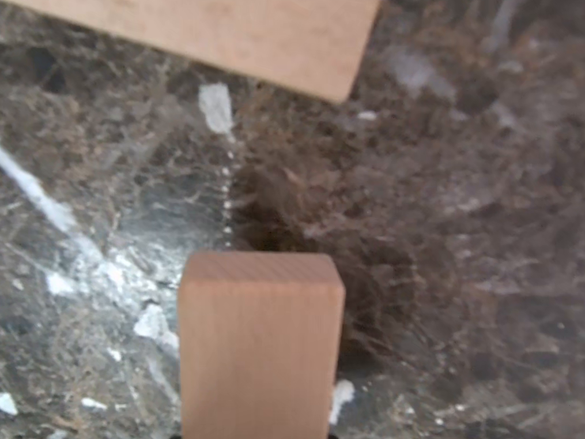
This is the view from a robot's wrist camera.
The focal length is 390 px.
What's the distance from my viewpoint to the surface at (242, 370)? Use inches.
Its depth is about 2.7in.
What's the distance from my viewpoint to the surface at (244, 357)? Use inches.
Its depth is about 2.7in.
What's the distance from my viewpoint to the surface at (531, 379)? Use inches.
Its depth is about 4.3in.
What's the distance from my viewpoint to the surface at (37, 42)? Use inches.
Its depth is about 3.1in.
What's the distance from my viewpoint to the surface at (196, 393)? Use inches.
Its depth is about 2.7in.
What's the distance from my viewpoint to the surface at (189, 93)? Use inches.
Its depth is about 3.3in.
